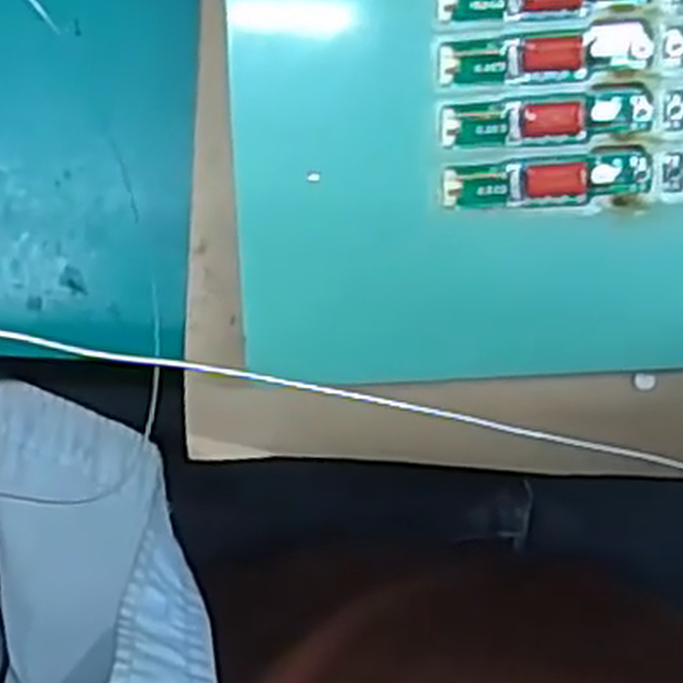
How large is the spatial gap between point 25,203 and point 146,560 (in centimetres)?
12.3

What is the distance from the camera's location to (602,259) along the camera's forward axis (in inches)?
12.38

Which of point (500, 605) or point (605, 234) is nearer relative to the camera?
point (605, 234)

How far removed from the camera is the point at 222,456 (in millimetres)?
349

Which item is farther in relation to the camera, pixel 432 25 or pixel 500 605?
pixel 500 605

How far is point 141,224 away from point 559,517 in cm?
25.3

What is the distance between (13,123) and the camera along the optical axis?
328mm

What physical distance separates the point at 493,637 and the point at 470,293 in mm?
123

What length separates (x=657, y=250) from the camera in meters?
0.31

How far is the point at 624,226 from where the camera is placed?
31.3cm

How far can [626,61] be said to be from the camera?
1.003ft

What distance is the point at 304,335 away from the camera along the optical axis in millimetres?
314

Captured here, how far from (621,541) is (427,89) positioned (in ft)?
0.85

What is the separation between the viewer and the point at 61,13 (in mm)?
327

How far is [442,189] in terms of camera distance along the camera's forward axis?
31.1 centimetres

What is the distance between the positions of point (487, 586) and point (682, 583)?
0.358 ft

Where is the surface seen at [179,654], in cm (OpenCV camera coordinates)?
(-4.9, 9.4, 31.8)

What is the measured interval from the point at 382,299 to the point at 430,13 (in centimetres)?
7.9

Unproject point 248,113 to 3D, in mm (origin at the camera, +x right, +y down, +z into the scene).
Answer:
(-26, -63, 303)

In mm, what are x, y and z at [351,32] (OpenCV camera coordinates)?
(2, -84, 301)
